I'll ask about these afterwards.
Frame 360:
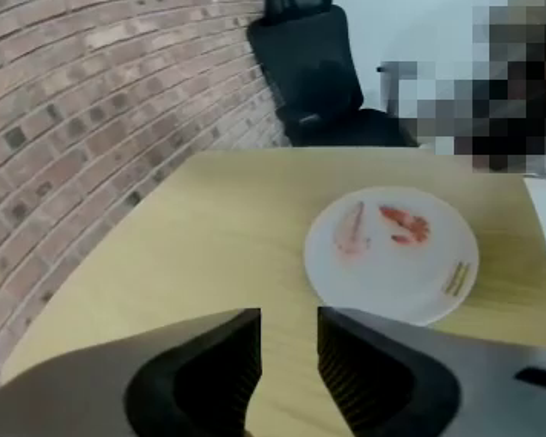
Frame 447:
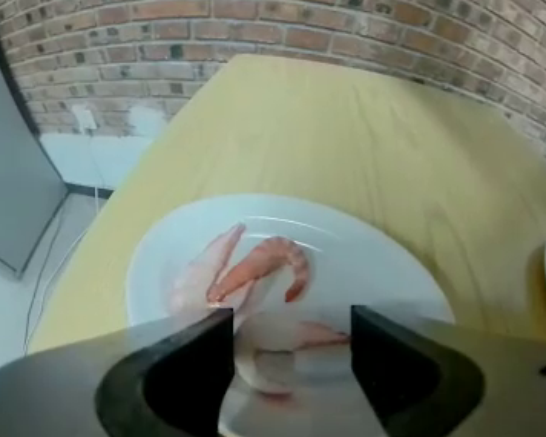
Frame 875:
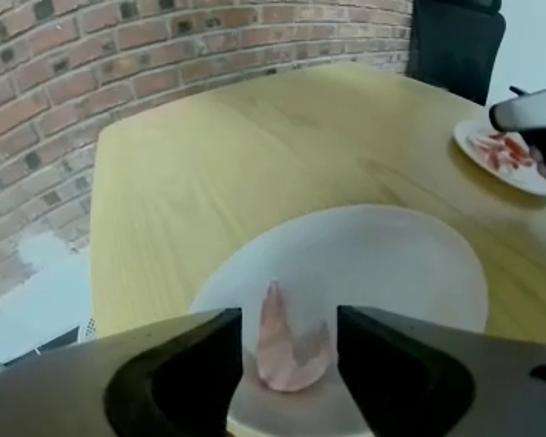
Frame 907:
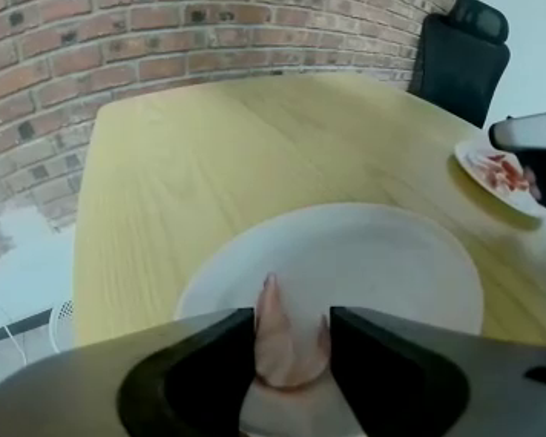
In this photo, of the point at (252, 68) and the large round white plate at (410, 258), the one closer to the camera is the large round white plate at (410, 258).
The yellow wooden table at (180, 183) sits 0.19 metres from the camera.
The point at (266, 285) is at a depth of 0.13 metres.
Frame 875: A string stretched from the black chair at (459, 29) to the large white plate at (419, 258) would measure 1.28 metres.
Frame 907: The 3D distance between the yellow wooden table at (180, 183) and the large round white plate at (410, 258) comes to 0.19 metres.
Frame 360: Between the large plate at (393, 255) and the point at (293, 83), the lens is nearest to the large plate at (393, 255).
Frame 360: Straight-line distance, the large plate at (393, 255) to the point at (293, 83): 1.00 metres.
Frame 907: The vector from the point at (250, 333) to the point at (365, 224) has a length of 0.10 metres.
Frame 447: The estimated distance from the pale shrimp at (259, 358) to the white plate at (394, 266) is 0.09 metres.
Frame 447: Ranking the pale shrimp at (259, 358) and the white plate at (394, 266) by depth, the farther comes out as the white plate.
